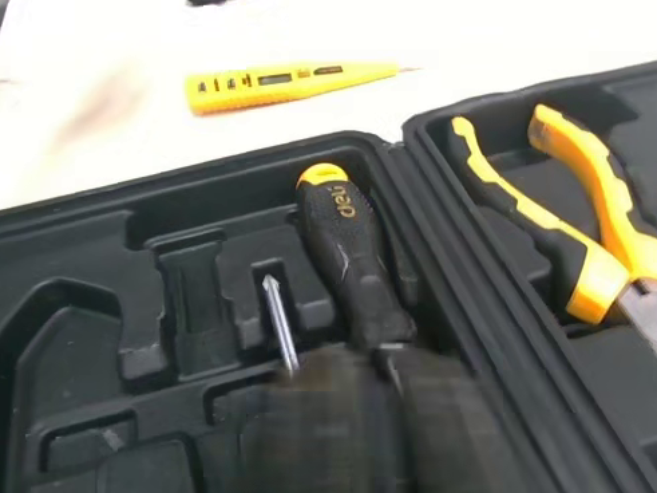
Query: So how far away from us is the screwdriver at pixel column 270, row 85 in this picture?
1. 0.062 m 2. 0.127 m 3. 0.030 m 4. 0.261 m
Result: 4.
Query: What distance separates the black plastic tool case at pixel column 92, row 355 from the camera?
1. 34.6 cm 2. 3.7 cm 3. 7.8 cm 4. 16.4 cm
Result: 4.
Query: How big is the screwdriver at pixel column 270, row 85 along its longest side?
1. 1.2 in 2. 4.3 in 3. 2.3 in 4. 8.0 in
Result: 2.
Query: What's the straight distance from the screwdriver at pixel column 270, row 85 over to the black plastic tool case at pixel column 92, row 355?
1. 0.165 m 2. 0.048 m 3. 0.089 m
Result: 1.
